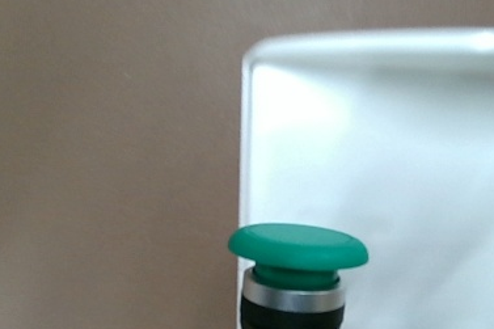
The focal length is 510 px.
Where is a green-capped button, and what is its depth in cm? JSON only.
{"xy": [294, 254], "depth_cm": 13.3}
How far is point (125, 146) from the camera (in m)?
0.286
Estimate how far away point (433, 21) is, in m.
0.265
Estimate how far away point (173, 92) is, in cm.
27.9
